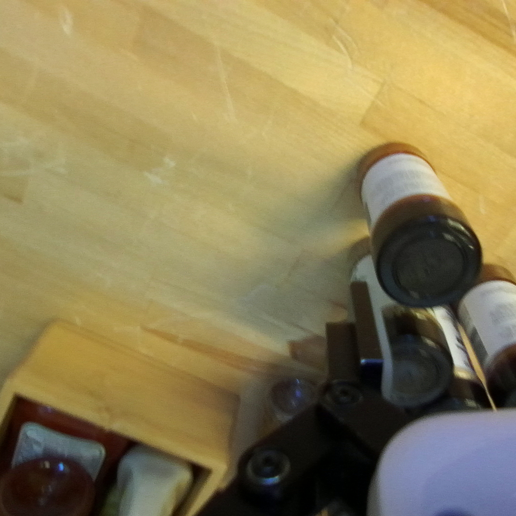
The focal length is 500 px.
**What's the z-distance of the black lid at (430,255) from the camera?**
~205mm

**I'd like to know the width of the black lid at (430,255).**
~43mm

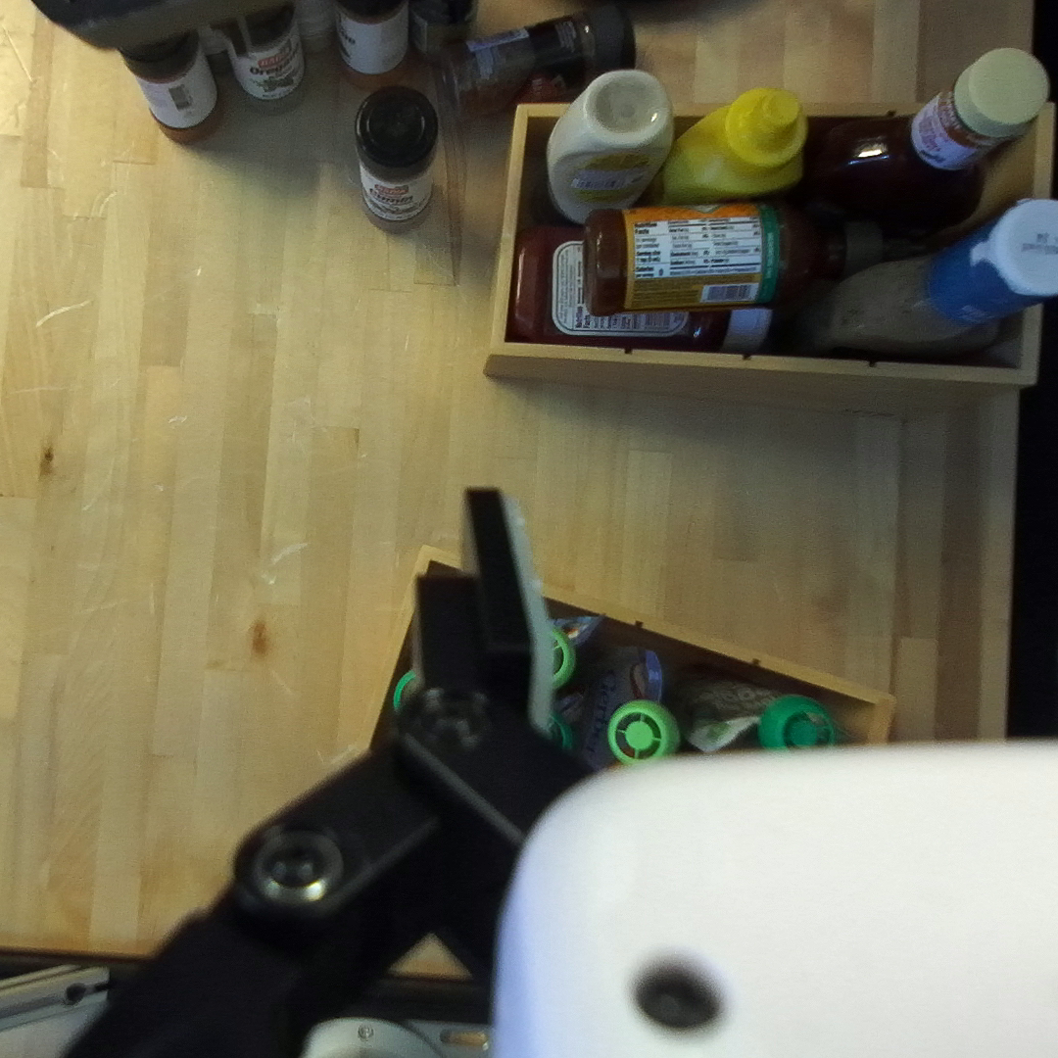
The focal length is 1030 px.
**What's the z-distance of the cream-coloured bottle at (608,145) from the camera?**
~505mm

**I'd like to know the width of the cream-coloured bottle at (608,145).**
~57mm

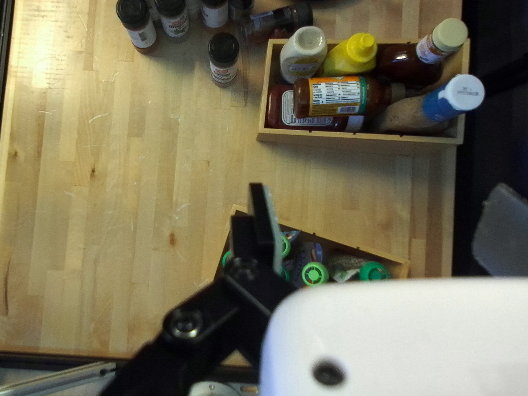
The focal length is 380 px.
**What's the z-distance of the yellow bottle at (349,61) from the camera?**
~514mm

